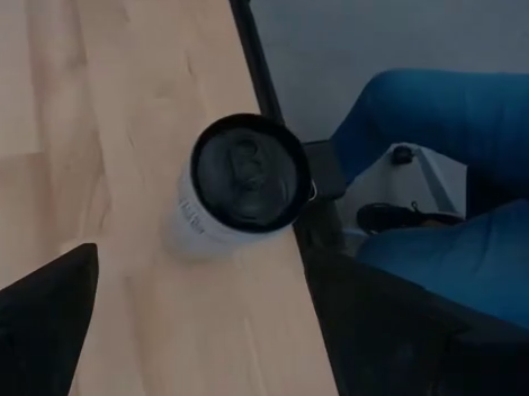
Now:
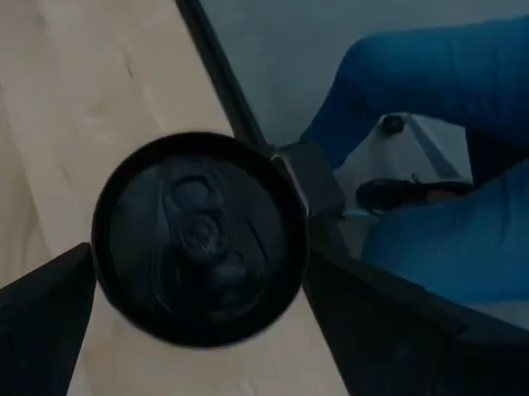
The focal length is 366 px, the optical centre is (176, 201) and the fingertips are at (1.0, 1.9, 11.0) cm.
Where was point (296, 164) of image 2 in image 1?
[314, 160]
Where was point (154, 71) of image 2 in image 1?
[209, 70]
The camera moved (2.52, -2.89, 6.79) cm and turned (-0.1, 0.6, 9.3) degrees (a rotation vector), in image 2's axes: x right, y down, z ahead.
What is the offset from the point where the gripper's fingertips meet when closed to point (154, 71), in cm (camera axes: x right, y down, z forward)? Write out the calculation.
Same point in image 1: (209, 70)
Lens distortion: small
With the camera's turn undone = (209, 70) rotated by (0.1, -0.6, -9.3) degrees = (184, 66)
Shift in x = 184 - 154 = 30 px
Pixels from centre = 184 - 176 = 8 px
Depth = (focal length · move right - pixels from centre · move ahead) / shift = (366 · 2.52 - 8 · 6.79) / 30 = (922.32 - 54.32) / 30 = 868 / 30 = 28.9 cm
Right of the camera = (x - centre x) · depth / focal length = (154 - 176) · 28.9 / 366 = -1.7 cm
Down from the camera = (y - centre y) · depth / focal length = (71 - 201) · 28.9 / 366 = -10.3 cm
From the fingertips = (right, down, depth) - fingertips = (-1.7, -10.3, 28.9) - (1.0, 1.9, 11.0) = (-2.7, -12.2, 17.9) cm
Would the fingertips close on that exact spot? no
